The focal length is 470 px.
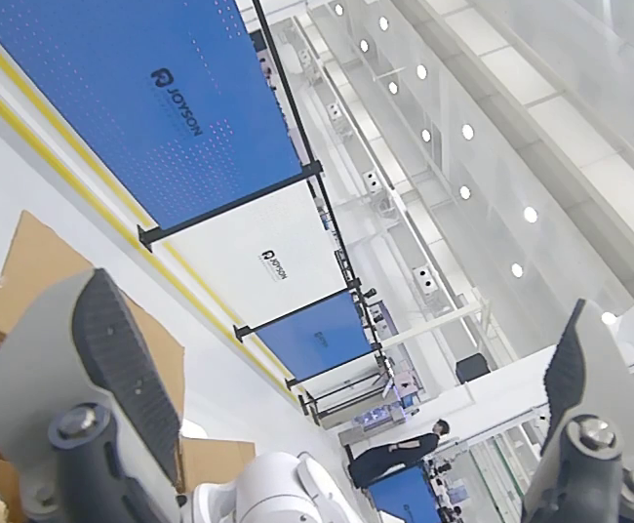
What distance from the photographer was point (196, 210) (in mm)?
2814

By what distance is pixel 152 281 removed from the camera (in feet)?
9.05

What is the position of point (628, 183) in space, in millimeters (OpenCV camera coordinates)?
(4653, -1172, 6650)

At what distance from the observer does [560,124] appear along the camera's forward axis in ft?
23.22

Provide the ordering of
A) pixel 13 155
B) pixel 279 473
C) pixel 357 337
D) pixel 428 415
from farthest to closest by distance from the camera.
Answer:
pixel 428 415, pixel 357 337, pixel 13 155, pixel 279 473

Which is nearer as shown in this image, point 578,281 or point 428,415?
point 428,415

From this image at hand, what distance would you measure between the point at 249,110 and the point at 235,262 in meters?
1.18

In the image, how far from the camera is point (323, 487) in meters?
0.42

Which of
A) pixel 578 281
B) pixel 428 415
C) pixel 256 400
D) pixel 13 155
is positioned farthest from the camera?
pixel 578 281

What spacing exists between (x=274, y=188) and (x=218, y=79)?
2.499 feet

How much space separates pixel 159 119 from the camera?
91.29 inches

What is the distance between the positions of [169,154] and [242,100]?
477 millimetres

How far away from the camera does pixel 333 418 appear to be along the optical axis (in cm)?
564.1

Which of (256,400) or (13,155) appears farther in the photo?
(256,400)

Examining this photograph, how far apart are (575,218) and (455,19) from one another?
155.42 inches

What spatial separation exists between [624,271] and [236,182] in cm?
698.2

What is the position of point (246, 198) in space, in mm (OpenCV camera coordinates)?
(-419, -377, 2847)

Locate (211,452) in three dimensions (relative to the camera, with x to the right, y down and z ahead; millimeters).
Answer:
(-144, 259, 625)

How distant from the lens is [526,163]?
7.79 metres

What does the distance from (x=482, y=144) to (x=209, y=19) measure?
286.04 inches

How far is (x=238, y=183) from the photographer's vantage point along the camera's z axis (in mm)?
2742

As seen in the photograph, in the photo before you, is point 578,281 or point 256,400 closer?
point 256,400

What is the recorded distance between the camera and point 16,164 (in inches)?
75.70
